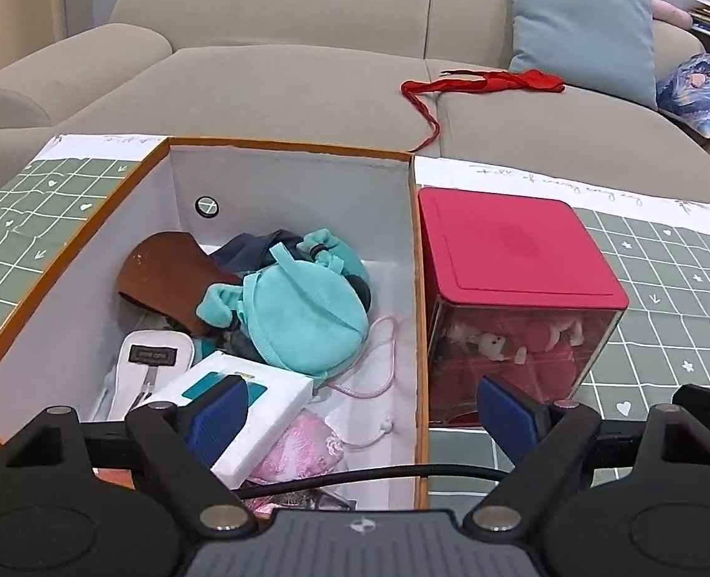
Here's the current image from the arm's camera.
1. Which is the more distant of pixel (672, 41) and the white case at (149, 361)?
pixel (672, 41)
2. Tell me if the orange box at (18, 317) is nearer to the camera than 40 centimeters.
Yes
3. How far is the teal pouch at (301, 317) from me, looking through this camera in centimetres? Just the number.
31
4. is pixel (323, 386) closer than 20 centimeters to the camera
No
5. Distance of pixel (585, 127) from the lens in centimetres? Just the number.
77
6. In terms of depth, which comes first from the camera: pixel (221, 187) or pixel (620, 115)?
pixel (221, 187)
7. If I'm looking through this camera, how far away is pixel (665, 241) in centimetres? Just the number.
51
